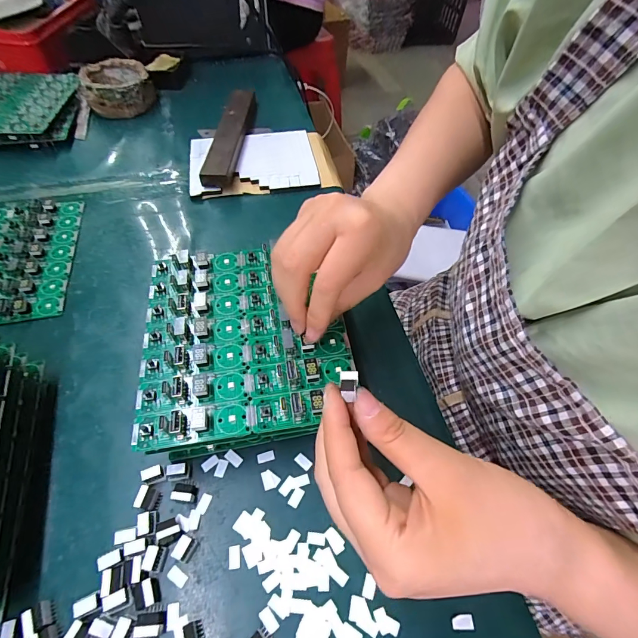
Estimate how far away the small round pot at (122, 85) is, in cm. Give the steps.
Edges: (79, 88), (155, 88)
Physical span ≈ 10.4 cm
Apparent span = 155 - 79 = 76 px
Focal length ≈ 370 px
Depth = focal length * physical span / apparent span = 370 * 10.4 / 76 = 50.6 cm
